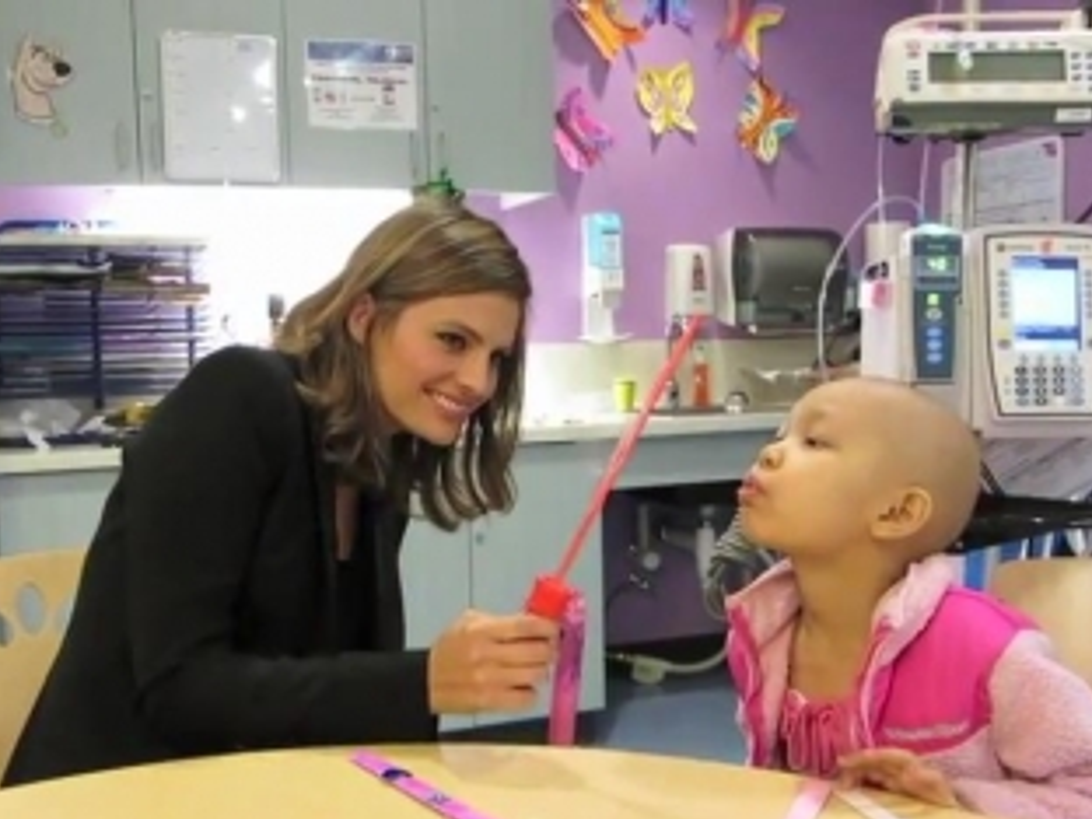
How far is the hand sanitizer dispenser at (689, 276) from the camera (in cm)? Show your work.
Endpoints: (684, 243), (685, 317)
True size ~ 23.1 cm
Apparent size = sqrt((685 - 684)**2 + (317 - 243)**2) = 74 px
Focal length ~ 1230 px
Distance = focal length * true size / apparent size = 1230 * 23.1 / 74 = 384.0 cm
